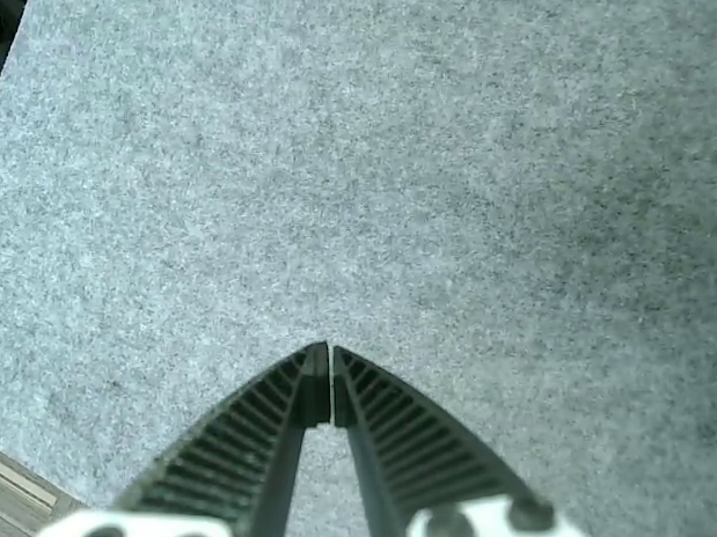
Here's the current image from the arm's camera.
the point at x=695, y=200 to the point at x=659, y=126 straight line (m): 0.041
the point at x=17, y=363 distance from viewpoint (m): 0.338
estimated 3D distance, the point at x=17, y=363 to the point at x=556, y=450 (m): 0.331
